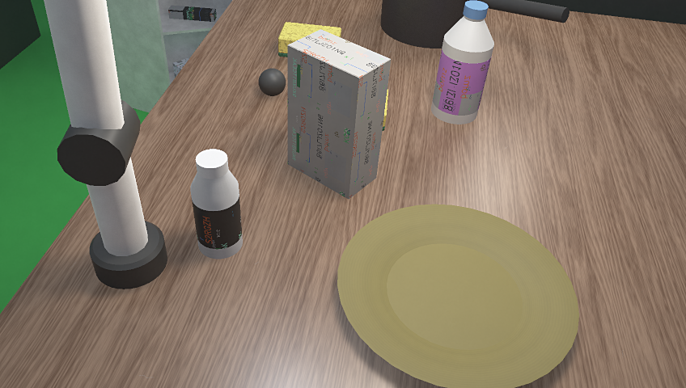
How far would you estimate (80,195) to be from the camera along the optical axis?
2.072 m

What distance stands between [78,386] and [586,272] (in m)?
0.513

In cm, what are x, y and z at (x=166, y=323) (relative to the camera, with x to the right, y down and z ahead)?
(-16.7, 12.2, 56.3)

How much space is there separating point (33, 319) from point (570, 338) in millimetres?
502

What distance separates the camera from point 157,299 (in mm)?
584

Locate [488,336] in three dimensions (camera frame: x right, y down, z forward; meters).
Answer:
(0.138, 0.136, 0.569)

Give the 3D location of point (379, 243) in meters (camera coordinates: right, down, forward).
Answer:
(0.040, 0.054, 0.644)

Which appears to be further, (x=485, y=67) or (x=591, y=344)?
(x=485, y=67)

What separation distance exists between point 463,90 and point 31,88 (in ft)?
7.634

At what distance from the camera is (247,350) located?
1.792 ft

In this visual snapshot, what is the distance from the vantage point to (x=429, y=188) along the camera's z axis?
73.7 centimetres

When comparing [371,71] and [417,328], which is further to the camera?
[371,71]

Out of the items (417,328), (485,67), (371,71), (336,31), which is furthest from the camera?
(336,31)

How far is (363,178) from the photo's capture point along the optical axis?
2.354 feet

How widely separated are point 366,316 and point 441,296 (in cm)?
8.6

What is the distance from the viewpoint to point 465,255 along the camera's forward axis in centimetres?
64.8

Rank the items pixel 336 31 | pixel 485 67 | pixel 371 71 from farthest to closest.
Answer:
1. pixel 336 31
2. pixel 485 67
3. pixel 371 71

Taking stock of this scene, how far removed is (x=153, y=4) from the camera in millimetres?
2130

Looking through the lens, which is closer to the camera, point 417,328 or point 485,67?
point 417,328

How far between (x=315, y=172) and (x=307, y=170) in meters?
0.014

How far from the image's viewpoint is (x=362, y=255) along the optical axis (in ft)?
2.057

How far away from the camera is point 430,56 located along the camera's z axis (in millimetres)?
998

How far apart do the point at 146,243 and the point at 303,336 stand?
18.1 cm
